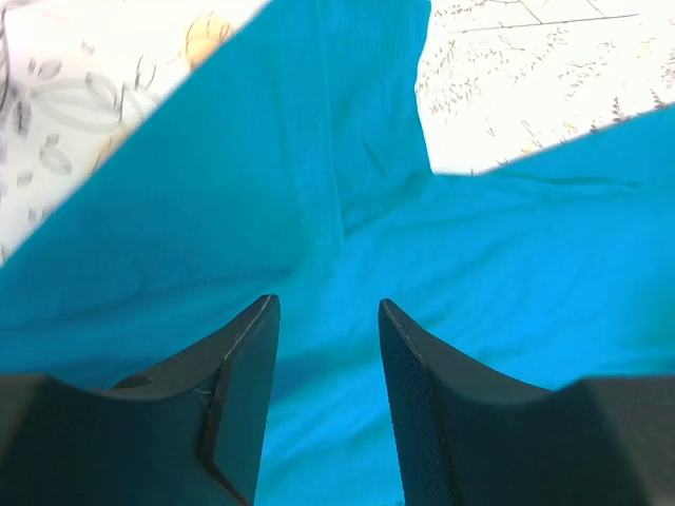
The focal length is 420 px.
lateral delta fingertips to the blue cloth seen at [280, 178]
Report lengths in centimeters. Left by 1.9cm
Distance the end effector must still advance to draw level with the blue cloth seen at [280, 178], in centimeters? 4.9cm
